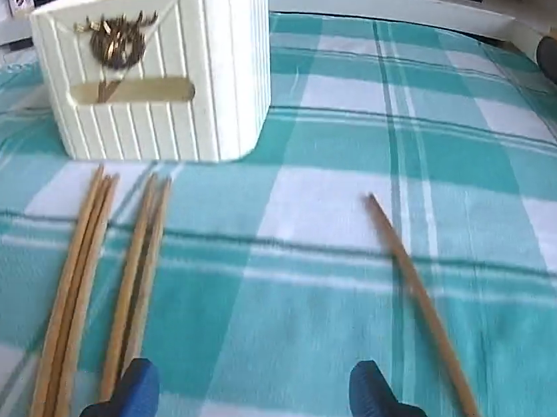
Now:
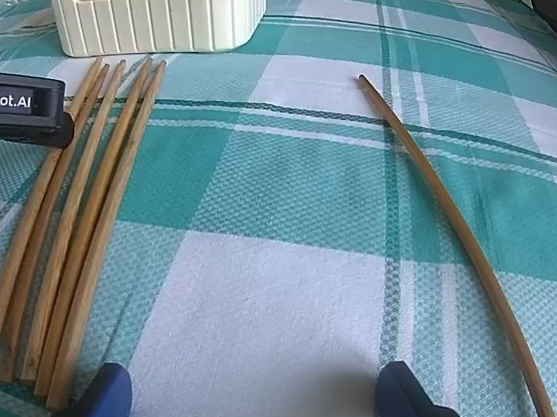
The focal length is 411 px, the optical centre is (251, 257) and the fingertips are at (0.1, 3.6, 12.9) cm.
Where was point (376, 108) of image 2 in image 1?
[384, 237]
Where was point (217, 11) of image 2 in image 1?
[222, 122]
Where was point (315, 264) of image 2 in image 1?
out of view
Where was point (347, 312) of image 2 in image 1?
out of view
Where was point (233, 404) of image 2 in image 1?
out of view
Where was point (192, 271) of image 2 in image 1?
out of view
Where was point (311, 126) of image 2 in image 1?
[321, 268]
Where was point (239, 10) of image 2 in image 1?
[244, 120]
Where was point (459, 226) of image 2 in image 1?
[459, 381]
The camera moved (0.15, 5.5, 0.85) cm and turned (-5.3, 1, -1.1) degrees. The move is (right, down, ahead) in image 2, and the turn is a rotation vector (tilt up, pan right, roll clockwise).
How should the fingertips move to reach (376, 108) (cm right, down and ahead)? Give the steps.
Match in image 1: (384, 237)
Lens distortion: too large to triangulate
Depth ≈ 21.7 cm
Right of the camera ≈ 7.1 cm
Down from the camera ≈ -8.6 cm
From the fingertips = (right, down, depth) − fingertips = (7.1, -8.6, 21.7) − (0.1, 3.6, 12.9) = (7.0, -12.2, 8.8) cm
Is that point where the fingertips would close? no
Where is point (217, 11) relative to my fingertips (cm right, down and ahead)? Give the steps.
Match in image 1: (222, 122)
Lens distortion: too large to triangulate
Depth ≈ 24.3 cm
Right of the camera ≈ -2.3 cm
Down from the camera ≈ -16.8 cm
From the fingertips = (right, down, depth) − fingertips = (-2.3, -16.8, 24.3) − (0.1, 3.6, 12.9) = (-2.4, -20.4, 11.4) cm
Is that point where the fingertips would close? no
